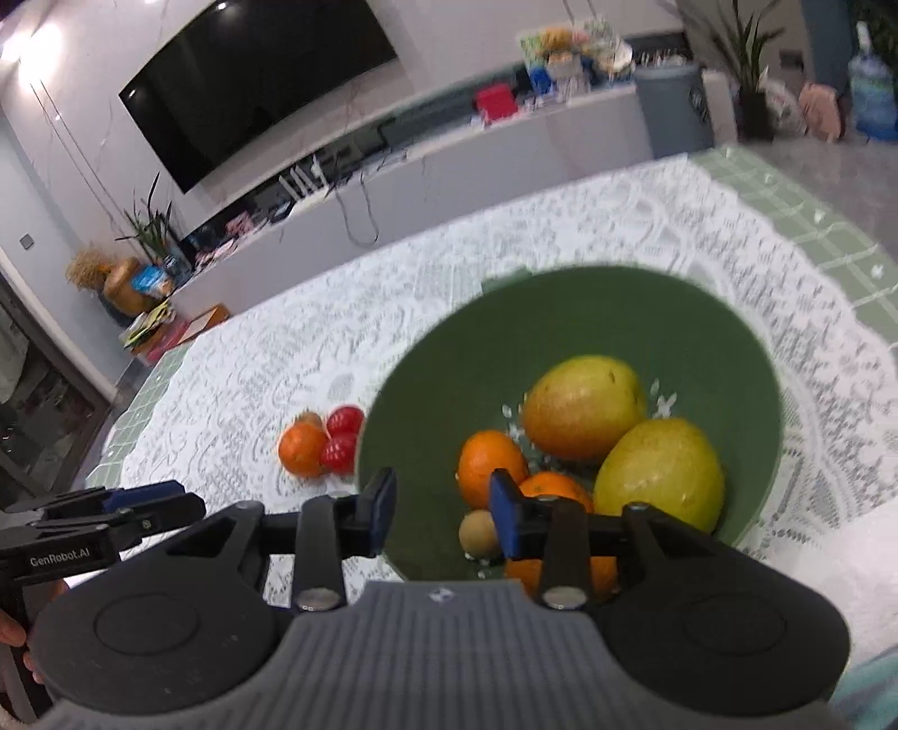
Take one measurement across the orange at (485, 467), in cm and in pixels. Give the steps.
True size: about 3.8 cm
Endpoints: (459, 487), (516, 444)
Apparent size = sqrt((516 - 459)^2 + (487 - 444)^2) = 71 px
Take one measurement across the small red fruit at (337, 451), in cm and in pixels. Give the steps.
True size: about 2.9 cm
Endpoints: (335, 473), (339, 434)
Apparent size = sqrt((339 - 335)^2 + (473 - 434)^2) = 39 px
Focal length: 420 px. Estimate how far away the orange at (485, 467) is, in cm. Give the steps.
Depth = focal length * true size / apparent size = 420 * 3.8 / 71 = 22.5 cm
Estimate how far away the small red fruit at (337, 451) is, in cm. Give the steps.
Depth = focal length * true size / apparent size = 420 * 2.9 / 39 = 31.2 cm
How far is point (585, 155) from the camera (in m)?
1.333
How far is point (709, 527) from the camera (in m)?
0.139
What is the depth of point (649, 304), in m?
0.210
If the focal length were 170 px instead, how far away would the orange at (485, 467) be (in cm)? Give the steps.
Depth = focal length * true size / apparent size = 170 * 3.8 / 71 = 9.1 cm
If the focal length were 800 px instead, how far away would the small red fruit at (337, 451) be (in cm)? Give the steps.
Depth = focal length * true size / apparent size = 800 * 2.9 / 39 = 59.5 cm
